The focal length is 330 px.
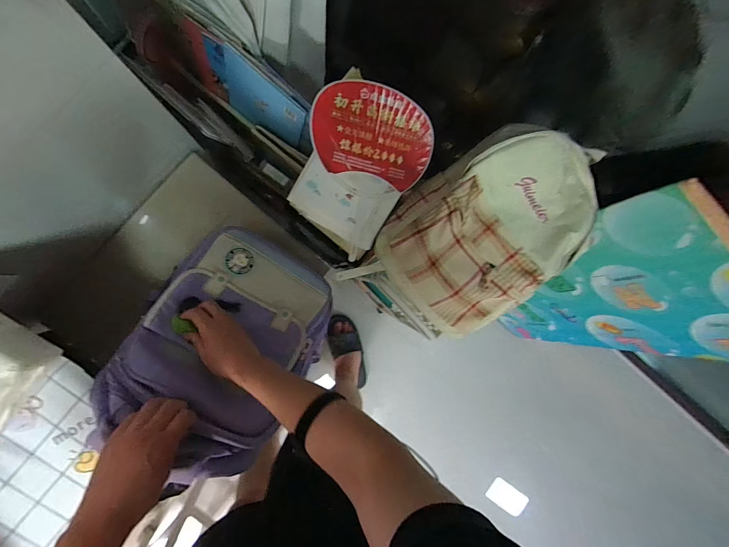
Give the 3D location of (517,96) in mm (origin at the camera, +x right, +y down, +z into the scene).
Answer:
(374, -435, 817)

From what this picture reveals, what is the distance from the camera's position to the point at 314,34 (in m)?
0.821

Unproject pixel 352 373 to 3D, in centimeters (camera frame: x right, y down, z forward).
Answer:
(-4.6, 36.6, 122.3)

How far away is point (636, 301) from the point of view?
2.503ft

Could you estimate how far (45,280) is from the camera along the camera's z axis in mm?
741

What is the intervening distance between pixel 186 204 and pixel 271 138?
0.264 metres

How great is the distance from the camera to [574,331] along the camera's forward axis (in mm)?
1035

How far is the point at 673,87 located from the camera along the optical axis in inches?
25.69

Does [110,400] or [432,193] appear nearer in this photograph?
[110,400]

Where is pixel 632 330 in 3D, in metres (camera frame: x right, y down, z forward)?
(0.682, 0.144, 0.848)

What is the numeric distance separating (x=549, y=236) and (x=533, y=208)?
0.064 metres

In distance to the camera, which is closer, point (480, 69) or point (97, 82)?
point (97, 82)

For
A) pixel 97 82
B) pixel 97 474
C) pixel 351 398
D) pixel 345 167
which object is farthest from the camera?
pixel 351 398

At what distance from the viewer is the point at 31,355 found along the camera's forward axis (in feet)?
1.395

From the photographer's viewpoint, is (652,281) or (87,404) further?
(652,281)

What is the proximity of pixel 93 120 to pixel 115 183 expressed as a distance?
15.1cm

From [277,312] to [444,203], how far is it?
0.384m

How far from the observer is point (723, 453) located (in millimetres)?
1582

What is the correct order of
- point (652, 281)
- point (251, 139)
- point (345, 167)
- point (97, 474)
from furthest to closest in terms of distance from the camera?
1. point (251, 139)
2. point (652, 281)
3. point (345, 167)
4. point (97, 474)

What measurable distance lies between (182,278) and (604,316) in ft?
3.288

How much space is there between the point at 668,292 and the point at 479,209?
43.6cm

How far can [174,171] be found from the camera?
0.723 meters

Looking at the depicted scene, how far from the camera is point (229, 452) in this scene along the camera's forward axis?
19.76 inches
